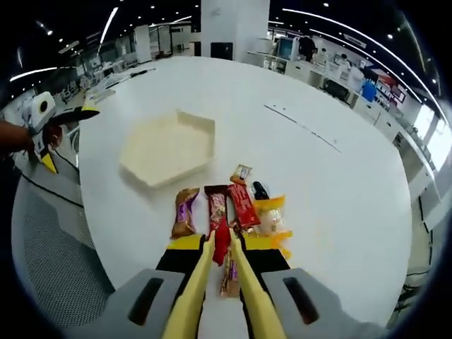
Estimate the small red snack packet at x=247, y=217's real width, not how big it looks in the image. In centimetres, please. 2.7 centimeters
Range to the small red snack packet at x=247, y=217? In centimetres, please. 19.7 centimeters
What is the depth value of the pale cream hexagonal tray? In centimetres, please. 30.5 centimeters
